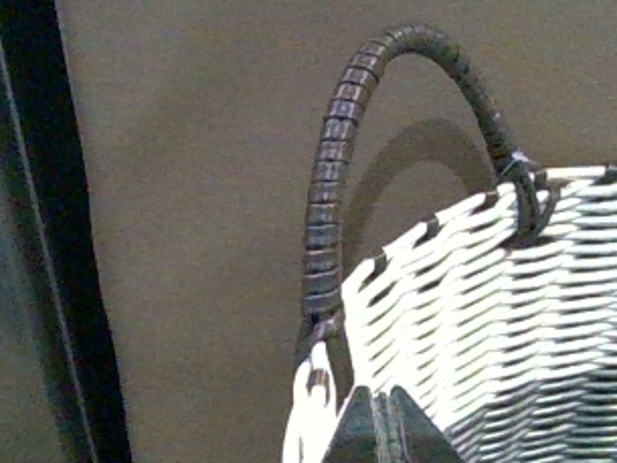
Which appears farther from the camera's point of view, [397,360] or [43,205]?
[43,205]

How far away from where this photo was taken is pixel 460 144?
370 mm

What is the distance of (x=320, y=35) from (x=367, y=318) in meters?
0.13

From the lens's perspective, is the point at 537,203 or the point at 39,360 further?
the point at 39,360

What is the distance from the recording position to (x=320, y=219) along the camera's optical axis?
0.25 metres

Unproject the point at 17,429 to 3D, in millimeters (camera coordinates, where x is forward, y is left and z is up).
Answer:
(442, 161, -110)

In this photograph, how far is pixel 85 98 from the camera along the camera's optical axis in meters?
0.37

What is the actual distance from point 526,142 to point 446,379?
113mm

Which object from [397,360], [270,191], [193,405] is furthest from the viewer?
[193,405]

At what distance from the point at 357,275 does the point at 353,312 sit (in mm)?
15

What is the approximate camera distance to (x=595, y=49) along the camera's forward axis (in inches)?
13.59

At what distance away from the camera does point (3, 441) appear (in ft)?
1.46

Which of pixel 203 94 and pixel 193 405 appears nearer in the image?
pixel 203 94

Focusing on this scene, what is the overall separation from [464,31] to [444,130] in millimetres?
46

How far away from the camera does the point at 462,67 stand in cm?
31.1

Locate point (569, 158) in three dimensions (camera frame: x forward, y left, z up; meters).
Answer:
(0.372, -0.120, 0.034)

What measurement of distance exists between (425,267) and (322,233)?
0.263 ft

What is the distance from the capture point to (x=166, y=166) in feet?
1.25

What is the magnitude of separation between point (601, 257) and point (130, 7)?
0.24m

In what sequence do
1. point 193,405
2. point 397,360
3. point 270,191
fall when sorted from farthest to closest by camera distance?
point 193,405, point 270,191, point 397,360

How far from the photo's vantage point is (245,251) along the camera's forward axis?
15.91 inches

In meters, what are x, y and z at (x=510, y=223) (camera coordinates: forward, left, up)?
(0.347, -0.086, 0.004)

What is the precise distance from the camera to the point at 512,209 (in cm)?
34.8
